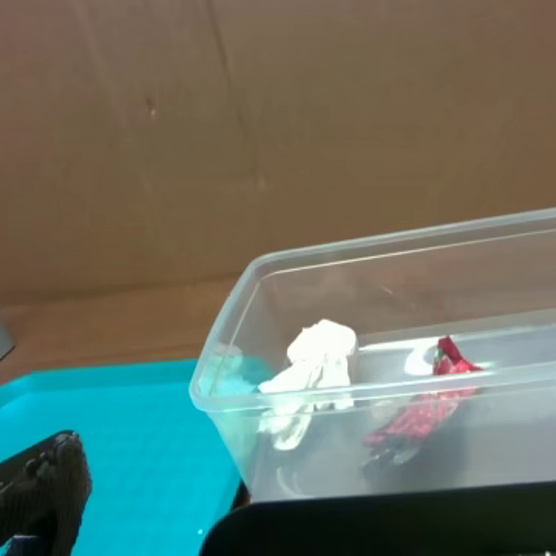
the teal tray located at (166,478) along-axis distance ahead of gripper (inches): 8
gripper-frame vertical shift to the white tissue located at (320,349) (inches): down: 5
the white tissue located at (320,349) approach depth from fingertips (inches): 10
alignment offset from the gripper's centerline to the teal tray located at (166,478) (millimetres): left: 114 and down: 208
